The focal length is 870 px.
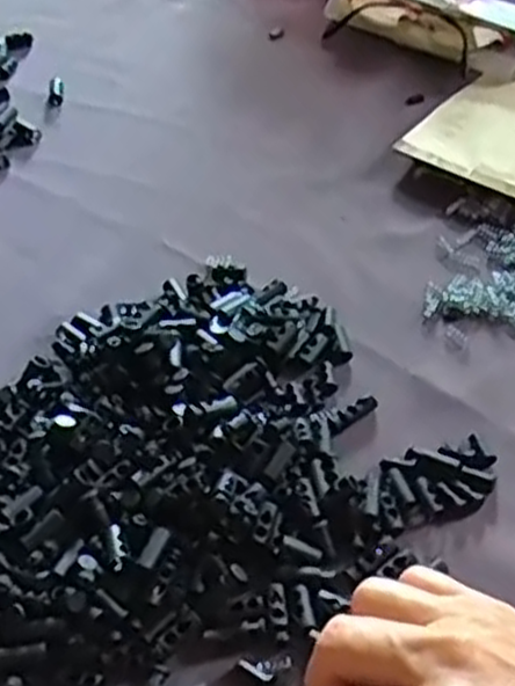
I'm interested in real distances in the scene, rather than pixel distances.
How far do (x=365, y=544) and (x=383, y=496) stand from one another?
0.078 feet

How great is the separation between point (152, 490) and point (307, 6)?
16.68 inches

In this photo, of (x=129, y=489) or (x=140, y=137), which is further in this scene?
(x=140, y=137)

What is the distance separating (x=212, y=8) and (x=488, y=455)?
0.431m

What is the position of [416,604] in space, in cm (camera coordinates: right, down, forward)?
(5.6, 9.1, 29.8)

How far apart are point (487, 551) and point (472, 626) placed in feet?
0.248

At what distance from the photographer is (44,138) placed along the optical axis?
0.578 meters

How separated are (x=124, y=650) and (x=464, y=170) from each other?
0.313 meters

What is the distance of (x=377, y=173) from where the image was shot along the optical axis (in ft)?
1.690

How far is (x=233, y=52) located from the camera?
0.621 metres

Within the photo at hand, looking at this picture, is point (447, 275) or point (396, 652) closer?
point (396, 652)

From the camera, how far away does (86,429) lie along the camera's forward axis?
1.299ft

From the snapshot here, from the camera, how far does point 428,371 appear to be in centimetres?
42.2

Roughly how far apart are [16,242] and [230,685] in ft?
0.946

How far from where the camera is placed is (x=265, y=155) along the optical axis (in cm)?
54.7

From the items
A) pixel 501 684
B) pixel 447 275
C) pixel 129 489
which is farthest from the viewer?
pixel 447 275

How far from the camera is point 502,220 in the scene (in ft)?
1.558

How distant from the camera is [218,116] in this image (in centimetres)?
57.7

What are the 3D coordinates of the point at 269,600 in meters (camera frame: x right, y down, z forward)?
(0.005, 0.104, 0.351)

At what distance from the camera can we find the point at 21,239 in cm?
51.7

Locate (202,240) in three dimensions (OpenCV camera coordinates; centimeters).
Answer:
(-3.0, -5.8, 49.9)

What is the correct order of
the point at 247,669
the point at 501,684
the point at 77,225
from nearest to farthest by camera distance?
the point at 501,684
the point at 247,669
the point at 77,225
